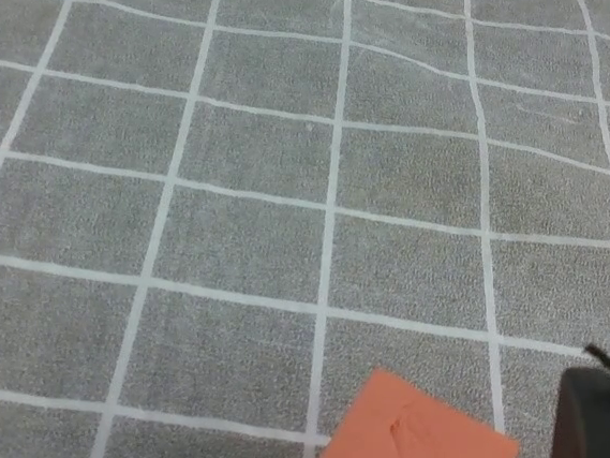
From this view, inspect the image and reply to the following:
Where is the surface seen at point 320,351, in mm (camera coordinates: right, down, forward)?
(4, 32, 252)

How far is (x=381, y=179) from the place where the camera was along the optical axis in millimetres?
300

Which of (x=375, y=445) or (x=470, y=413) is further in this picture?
(x=470, y=413)

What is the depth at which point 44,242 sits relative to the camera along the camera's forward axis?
10.17 inches

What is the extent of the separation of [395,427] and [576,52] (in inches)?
8.67

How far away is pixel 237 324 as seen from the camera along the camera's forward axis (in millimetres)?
252

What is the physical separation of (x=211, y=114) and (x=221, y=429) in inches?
4.45

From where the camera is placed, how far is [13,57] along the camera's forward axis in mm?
307

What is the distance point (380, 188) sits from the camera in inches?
11.68

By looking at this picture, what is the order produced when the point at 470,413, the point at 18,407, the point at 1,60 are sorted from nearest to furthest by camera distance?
the point at 18,407
the point at 470,413
the point at 1,60

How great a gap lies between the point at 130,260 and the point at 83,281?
0.046 ft

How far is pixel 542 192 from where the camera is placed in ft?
1.019

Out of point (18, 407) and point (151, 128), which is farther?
point (151, 128)

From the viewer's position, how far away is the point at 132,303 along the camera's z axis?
0.822 ft

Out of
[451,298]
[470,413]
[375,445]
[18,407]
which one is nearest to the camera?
[375,445]

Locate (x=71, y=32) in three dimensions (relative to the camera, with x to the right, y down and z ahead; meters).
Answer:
(-0.077, -0.065, 0.321)

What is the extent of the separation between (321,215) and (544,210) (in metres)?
0.074

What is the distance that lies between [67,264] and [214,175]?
0.054 m

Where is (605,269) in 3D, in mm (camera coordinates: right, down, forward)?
(91, 12, 292)

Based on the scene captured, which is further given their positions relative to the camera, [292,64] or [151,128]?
[292,64]

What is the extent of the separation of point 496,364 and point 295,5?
0.529 feet

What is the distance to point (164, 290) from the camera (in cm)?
25.5

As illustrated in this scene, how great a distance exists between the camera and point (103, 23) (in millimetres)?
327
